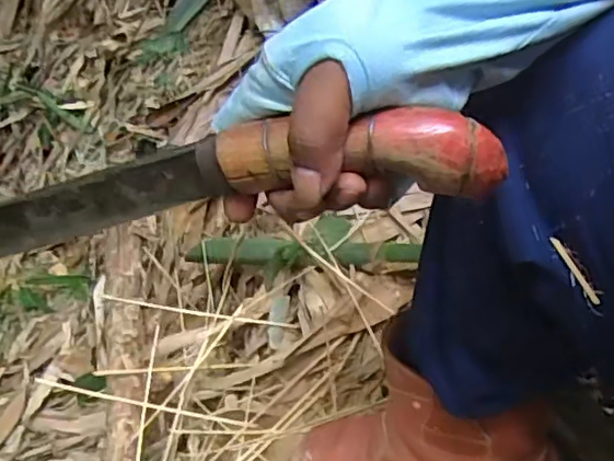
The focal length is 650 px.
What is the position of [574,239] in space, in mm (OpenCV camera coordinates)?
(151, 5, 363)

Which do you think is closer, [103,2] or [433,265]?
[433,265]

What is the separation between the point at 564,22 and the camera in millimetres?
308

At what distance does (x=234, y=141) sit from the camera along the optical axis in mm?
307

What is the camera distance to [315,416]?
76.5 centimetres

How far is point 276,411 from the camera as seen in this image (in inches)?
30.87

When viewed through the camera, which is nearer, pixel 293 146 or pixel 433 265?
pixel 293 146

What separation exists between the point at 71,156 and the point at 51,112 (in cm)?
12.5

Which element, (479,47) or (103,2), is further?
(103,2)

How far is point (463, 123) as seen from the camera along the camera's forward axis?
28.7 cm

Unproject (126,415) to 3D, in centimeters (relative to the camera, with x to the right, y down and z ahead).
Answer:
(-21.3, 21.9, 78.9)

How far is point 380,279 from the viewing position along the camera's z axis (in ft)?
2.607

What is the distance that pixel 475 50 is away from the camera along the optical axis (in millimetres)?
286

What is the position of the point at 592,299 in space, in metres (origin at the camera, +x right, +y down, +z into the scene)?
(0.162, 0.039, 0.364)

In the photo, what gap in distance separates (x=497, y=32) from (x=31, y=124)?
179.6cm

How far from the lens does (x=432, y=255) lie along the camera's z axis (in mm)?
489

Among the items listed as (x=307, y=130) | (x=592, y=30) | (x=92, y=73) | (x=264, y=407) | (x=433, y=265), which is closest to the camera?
(x=307, y=130)

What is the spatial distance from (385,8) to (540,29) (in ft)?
0.261

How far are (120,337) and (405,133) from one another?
2.094 ft

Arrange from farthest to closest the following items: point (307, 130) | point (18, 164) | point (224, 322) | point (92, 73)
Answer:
1. point (18, 164)
2. point (92, 73)
3. point (224, 322)
4. point (307, 130)

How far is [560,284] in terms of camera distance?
355 mm

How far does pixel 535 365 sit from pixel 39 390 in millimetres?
1005

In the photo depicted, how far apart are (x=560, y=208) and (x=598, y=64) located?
8.0 cm
